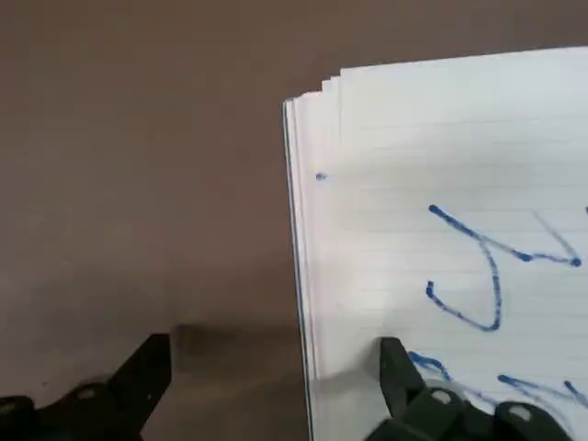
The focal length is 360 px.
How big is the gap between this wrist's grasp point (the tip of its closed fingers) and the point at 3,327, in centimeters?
12.3

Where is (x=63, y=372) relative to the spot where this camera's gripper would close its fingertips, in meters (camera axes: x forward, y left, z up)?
(0.002, 0.095, -0.015)

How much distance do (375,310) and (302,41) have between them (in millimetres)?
112

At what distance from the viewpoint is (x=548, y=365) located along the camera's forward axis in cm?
13.5

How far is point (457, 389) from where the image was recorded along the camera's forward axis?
0.14 m

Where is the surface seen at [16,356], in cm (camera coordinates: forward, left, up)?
(15.9, 12.5, -5.9)

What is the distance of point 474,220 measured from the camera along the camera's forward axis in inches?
5.32

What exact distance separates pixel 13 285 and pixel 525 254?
0.704 ft

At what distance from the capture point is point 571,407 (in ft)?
0.45

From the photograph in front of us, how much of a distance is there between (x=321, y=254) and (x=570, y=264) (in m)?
0.09

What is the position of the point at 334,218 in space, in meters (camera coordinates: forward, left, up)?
(0.141, -0.016, 0.003)

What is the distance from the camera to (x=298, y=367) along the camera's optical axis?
0.15m

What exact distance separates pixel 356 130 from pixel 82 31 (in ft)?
0.41

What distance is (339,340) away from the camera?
0.472ft

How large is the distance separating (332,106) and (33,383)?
178 millimetres

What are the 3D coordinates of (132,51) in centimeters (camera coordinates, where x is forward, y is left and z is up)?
(14.9, 6.9, 7.3)

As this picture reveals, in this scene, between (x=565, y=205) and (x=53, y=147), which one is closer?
(x=565, y=205)

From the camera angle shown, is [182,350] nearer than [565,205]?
No

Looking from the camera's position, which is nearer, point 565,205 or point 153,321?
point 565,205

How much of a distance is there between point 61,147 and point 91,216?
0.107ft

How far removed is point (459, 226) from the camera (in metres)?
0.14

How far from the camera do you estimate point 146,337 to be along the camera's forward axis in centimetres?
15.4

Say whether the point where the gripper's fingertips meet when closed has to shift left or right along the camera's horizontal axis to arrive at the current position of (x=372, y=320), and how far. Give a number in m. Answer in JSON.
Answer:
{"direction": "right", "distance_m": 0.039}

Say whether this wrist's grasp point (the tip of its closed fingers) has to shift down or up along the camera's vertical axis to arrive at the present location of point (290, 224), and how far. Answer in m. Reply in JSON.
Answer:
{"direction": "up", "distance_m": 0.051}

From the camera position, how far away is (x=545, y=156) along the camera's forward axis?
0.432 ft
